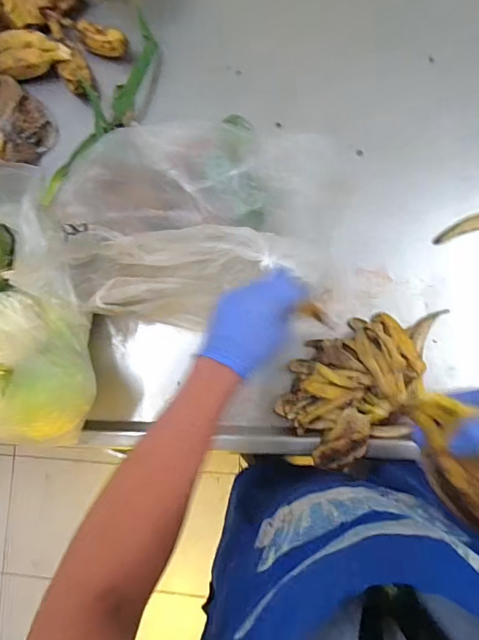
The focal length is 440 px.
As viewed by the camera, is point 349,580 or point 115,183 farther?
point 115,183

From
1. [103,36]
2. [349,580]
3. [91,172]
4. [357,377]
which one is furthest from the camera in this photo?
[103,36]

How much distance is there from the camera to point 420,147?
2.364ft

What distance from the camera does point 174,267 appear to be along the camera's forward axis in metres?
0.603

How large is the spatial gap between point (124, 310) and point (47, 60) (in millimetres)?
450

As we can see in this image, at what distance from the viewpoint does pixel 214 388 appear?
0.449 m

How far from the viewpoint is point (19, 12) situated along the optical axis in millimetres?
737

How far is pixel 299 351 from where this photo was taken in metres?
0.703

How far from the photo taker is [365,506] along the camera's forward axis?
388 millimetres

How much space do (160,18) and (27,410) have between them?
66.3 centimetres

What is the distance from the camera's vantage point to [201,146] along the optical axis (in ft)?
1.993

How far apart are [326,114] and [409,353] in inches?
16.07

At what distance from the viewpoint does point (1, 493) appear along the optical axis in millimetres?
1483

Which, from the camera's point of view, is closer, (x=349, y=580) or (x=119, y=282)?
(x=349, y=580)

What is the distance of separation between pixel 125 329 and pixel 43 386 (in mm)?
207

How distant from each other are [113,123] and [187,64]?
0.532 feet

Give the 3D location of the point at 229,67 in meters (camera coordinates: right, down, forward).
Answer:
(-0.017, -0.414, 0.729)

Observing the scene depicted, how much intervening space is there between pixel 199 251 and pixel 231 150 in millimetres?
149

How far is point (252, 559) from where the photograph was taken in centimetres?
42.2

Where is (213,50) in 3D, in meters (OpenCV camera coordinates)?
(-0.043, -0.444, 0.730)

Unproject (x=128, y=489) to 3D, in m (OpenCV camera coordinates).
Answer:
(-0.094, 0.144, 0.372)

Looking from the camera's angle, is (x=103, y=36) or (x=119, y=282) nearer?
(x=119, y=282)

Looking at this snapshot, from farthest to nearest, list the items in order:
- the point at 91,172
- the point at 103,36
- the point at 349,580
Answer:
the point at 103,36 → the point at 91,172 → the point at 349,580
